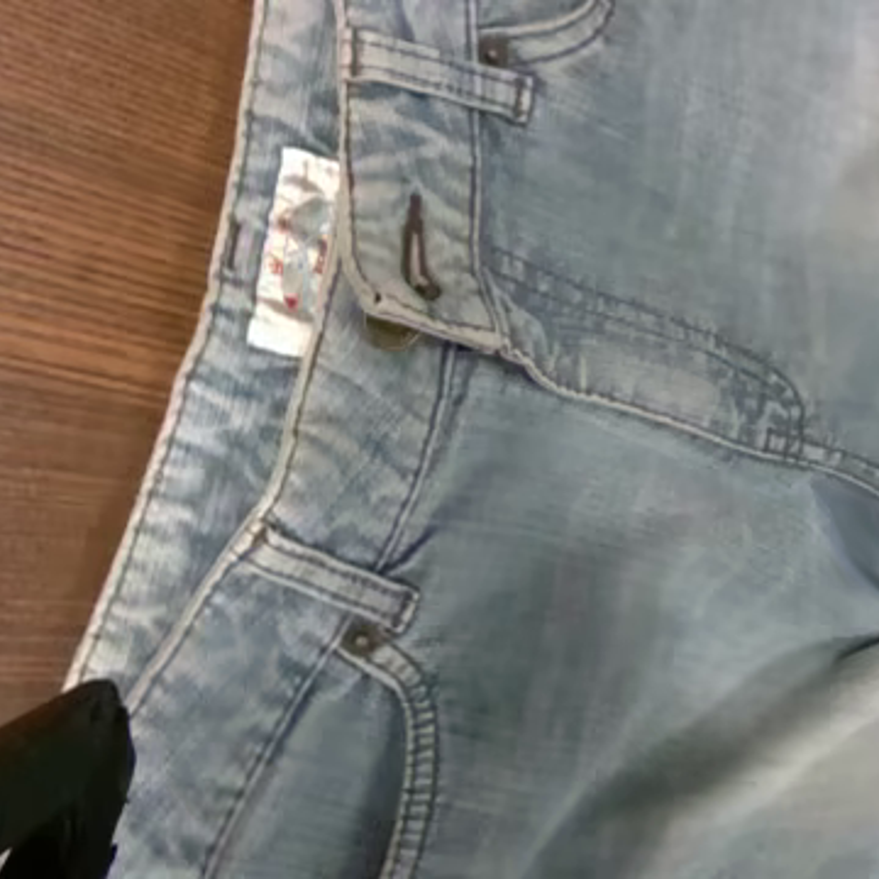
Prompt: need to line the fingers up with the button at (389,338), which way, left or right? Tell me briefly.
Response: The answer is left.

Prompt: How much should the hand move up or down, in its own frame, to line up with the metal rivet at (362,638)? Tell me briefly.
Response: Move the gripper 7.7 cm down.

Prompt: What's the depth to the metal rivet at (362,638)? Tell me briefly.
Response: Around 22.5 cm.

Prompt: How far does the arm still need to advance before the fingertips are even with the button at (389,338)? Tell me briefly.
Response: Approximately 13.3 cm.

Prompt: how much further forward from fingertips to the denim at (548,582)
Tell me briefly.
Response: Still 13.9 cm.

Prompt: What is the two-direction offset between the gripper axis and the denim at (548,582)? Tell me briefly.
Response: You'd move 1.0 cm right and 8.1 cm down.

